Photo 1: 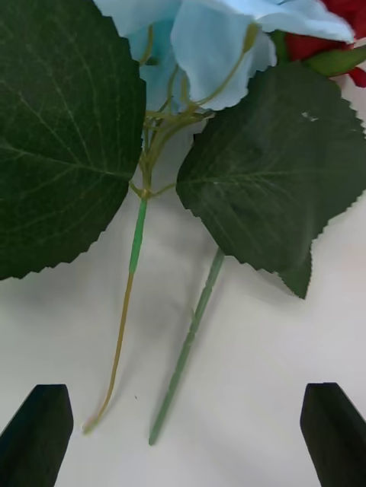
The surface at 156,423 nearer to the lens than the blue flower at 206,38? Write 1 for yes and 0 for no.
0

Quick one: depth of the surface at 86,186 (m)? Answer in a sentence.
That's 0.108 m.

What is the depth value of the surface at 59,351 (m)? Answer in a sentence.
The camera is 0.233 m from the surface at 59,351.

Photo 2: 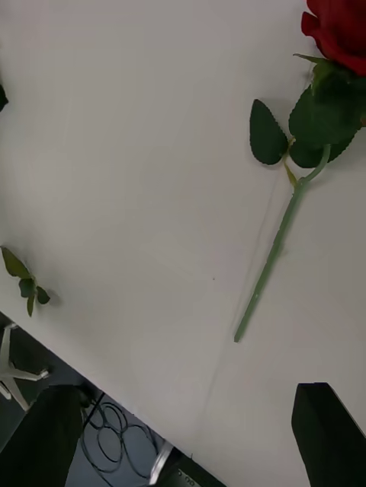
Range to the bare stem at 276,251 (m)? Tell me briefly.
0.265 m from the camera.

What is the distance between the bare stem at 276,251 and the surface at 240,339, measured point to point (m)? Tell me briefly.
Looks like 0.104 m.

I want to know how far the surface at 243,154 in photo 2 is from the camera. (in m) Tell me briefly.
Maybe 0.264 m.

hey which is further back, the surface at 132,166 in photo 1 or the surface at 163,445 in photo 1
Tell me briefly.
Probably the surface at 163,445 in photo 1.

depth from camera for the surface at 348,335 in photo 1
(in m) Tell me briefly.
Roughly 0.175 m from the viewpoint.

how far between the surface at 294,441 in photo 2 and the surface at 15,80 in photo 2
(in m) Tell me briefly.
About 0.555 m, straight-line.

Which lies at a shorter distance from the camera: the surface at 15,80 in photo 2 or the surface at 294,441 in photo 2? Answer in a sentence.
That's the surface at 294,441 in photo 2.

